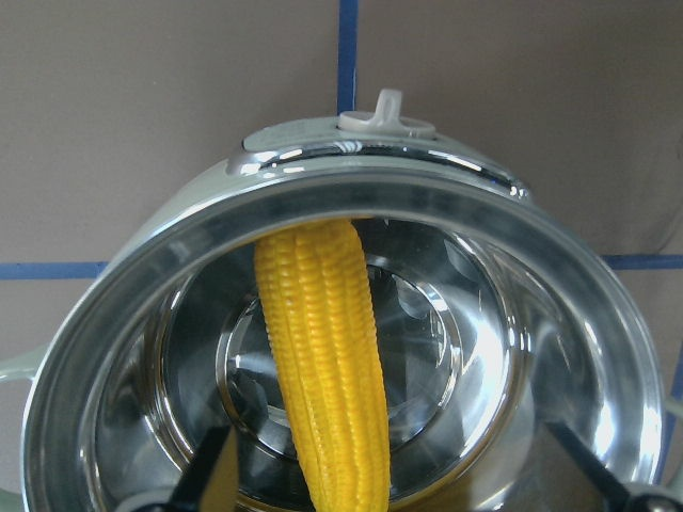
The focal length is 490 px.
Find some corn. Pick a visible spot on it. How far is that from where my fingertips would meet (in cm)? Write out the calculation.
Where the fingertips would meet: at (382, 434), depth ≈ 16.0 cm
Corn: at (312, 274), depth ≈ 19.8 cm
Forward = object depth − fingertip depth = 19.8 − 16.0 = 3.8 cm
Right of the fingertips ≈ -2.6 cm
Down from the fingertips ≈ -5.1 cm
Distance = √(forward² + right² + down²) = √(3.8² + (-2.6)² + (-5.1)²) = 6.9 cm
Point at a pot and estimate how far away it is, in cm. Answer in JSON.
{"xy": [510, 333], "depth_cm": 25.5}
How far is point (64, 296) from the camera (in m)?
0.291
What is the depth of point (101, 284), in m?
0.153
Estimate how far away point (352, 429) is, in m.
0.223
